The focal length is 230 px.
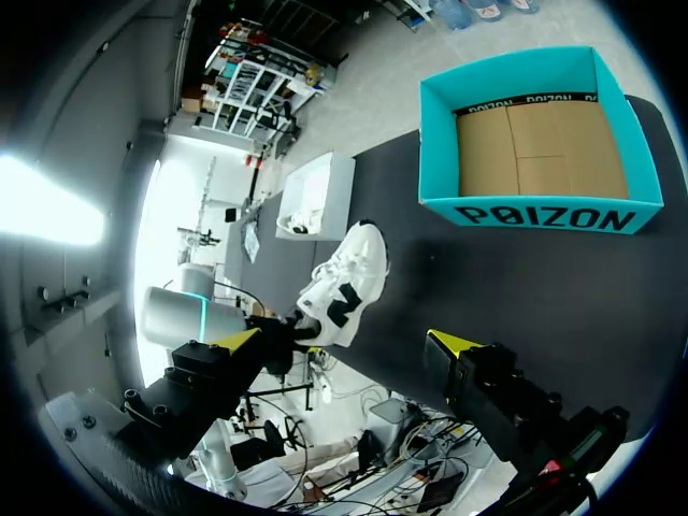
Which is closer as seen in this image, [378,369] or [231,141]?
[378,369]

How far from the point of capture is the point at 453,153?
1.373 ft

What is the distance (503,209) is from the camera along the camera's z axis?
0.893 feet

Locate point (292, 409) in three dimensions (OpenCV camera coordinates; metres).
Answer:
(-0.709, 2.079, 2.468)

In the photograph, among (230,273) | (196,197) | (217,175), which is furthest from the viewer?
(217,175)

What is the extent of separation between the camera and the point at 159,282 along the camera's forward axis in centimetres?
347.7

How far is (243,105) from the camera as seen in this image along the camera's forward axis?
10.647 feet

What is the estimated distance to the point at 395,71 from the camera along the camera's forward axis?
1777 millimetres

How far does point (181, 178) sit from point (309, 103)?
3135mm

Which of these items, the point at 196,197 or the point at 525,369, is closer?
the point at 525,369

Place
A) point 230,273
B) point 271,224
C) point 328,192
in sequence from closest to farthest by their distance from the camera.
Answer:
point 328,192 < point 271,224 < point 230,273

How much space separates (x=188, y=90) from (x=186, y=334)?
17.073 ft

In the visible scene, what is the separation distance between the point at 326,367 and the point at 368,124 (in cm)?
243.9

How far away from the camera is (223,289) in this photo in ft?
14.069

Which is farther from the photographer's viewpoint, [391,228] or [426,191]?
[391,228]

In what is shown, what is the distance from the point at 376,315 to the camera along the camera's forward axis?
594 millimetres

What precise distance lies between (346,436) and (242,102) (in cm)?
510.2

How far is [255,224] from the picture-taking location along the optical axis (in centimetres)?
158.3

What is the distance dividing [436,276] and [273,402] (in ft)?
12.208

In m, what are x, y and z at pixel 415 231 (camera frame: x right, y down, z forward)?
(0.167, -0.052, 0.529)

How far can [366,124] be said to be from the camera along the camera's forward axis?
80.51 inches

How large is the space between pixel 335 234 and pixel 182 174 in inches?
196.64

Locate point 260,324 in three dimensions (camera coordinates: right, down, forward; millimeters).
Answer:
(-160, 132, 391)
